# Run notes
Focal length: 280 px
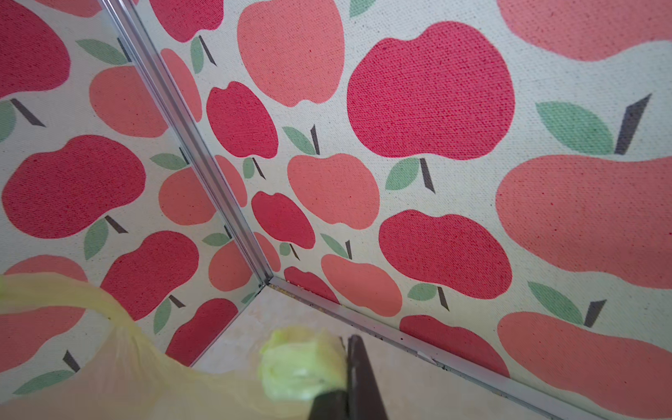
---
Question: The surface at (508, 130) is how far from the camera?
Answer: 26.0 centimeters

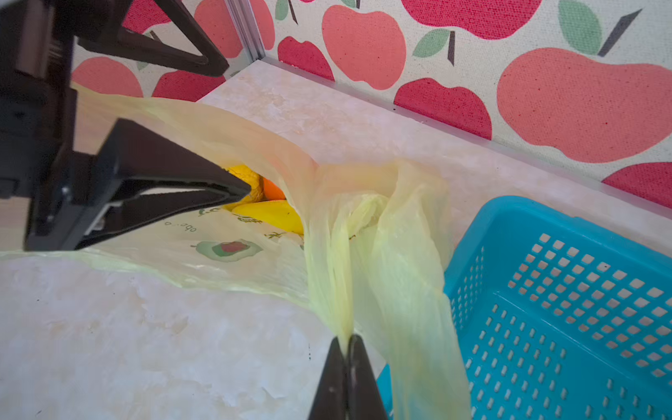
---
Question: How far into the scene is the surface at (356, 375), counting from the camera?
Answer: 7.6 centimeters

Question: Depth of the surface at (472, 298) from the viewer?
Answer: 26.7 centimeters

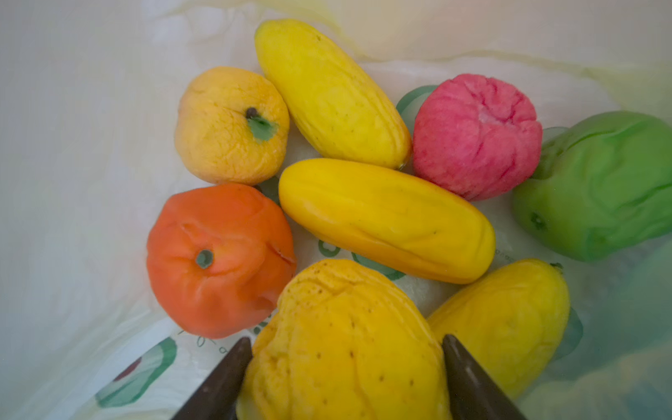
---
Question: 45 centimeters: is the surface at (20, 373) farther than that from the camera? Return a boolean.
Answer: false

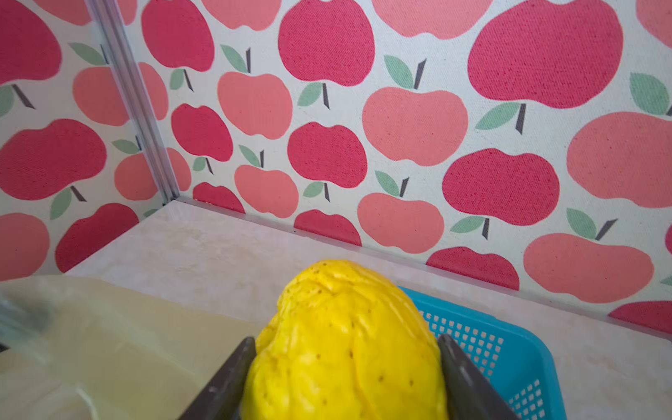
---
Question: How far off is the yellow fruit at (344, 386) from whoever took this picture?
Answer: 7.1 centimeters

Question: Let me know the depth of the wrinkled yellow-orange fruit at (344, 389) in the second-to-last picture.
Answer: 7.0 centimeters

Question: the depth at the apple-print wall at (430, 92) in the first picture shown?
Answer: 28.4 centimeters

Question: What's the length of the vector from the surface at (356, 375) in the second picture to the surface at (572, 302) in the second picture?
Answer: 27.3 centimeters

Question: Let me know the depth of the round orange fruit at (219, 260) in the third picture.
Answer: 12.6 centimeters

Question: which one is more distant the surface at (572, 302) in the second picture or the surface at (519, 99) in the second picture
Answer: the surface at (519, 99) in the second picture

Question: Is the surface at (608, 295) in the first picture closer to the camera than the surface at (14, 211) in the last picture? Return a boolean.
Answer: true

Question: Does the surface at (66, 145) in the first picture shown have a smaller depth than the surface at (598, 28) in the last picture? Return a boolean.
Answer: false

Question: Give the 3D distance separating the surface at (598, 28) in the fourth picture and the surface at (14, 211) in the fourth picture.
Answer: 101.0 centimeters

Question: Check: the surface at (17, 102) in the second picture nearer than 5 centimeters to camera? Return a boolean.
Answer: false

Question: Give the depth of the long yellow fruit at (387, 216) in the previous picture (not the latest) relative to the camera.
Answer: 14.2 centimeters

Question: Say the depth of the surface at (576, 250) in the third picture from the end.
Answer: 22.3 centimeters

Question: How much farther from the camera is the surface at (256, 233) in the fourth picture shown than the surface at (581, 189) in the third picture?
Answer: 55.9 centimeters

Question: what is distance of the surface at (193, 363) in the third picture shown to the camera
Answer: 17.9 centimeters

